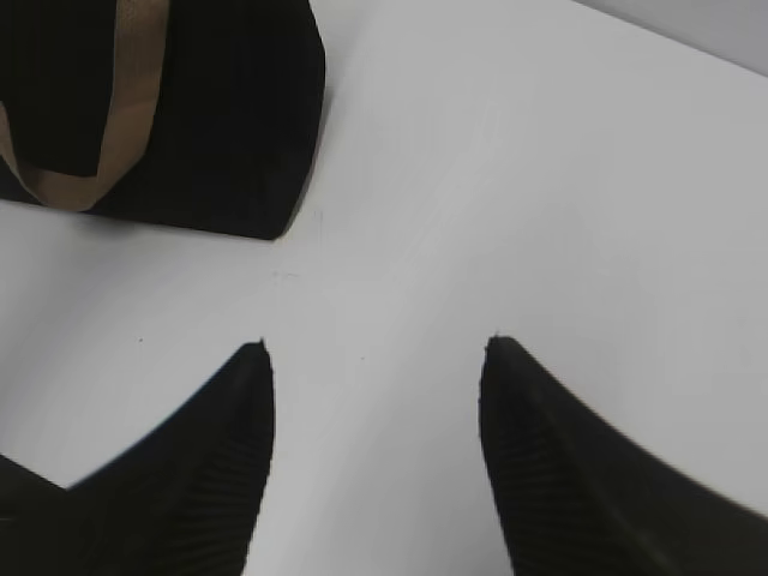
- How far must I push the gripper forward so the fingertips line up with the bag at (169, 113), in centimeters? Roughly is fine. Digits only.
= 27
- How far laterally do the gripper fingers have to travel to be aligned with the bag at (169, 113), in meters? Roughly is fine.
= left by 0.12
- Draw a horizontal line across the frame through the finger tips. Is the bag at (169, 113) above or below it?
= above
